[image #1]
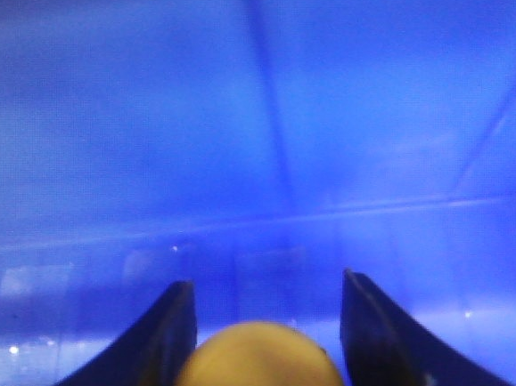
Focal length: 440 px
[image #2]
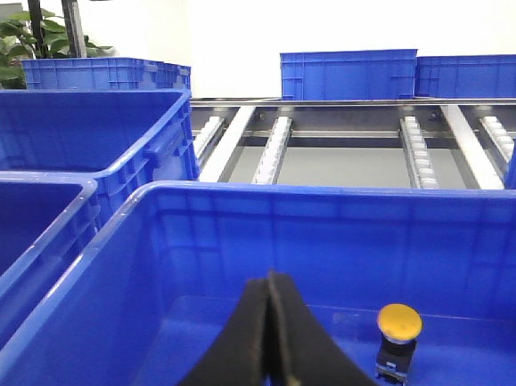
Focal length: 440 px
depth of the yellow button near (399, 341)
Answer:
I'd estimate 39.5 centimeters.
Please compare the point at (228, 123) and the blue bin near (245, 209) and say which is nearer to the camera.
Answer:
the blue bin near (245, 209)
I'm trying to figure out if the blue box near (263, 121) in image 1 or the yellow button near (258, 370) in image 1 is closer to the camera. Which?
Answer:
The yellow button is closer to the camera.
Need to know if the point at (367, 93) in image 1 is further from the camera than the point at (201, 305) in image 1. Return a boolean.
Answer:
false
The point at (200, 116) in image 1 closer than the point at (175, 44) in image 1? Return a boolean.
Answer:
false
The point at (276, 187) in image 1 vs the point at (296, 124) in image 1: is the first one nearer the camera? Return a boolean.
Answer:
false
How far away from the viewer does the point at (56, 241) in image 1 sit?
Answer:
Maybe 20.3 centimeters.
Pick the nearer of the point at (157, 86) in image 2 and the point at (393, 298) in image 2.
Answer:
The point at (393, 298) in image 2, it seems.
